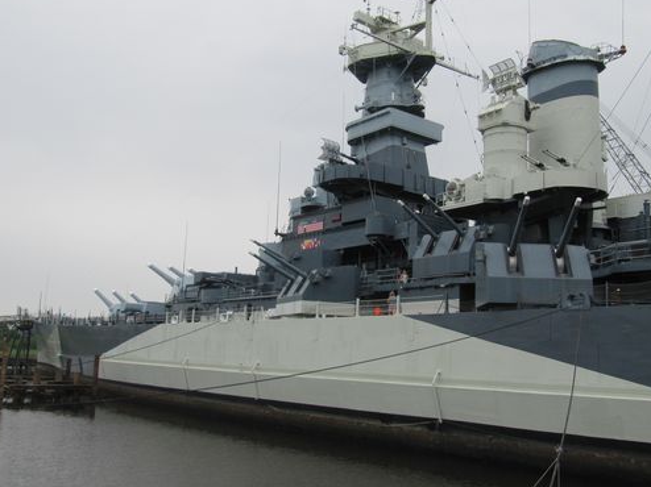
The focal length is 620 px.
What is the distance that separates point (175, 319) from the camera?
25534 mm

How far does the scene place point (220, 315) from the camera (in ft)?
74.3

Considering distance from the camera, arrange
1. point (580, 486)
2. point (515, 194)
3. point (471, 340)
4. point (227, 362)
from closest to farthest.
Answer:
point (580, 486) < point (471, 340) < point (515, 194) < point (227, 362)

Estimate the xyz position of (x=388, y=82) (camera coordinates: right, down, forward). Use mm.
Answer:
(2581, -6645, 25181)

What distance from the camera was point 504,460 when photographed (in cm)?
1246

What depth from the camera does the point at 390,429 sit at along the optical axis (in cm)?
1475

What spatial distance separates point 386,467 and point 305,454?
2.42 meters

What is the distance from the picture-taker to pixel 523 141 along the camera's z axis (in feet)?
54.6

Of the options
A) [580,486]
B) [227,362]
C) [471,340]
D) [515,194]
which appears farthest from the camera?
[227,362]

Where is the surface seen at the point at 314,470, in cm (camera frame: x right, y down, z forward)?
(-23, 480, 1310)

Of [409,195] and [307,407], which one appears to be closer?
[307,407]

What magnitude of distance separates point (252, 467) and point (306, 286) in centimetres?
670

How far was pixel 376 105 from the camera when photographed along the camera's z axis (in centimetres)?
2487

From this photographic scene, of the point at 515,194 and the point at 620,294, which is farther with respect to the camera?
the point at 515,194

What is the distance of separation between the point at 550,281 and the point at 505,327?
5.20 ft

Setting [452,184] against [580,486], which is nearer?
[580,486]

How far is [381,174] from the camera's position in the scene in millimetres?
21833

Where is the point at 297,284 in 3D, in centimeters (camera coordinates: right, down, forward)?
(-90, 132, 1977)

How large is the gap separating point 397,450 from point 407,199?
10992mm

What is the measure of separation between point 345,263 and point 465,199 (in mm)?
6809

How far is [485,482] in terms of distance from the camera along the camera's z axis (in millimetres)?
11652

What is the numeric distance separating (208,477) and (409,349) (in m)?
5.21

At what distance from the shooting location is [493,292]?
43.5 feet
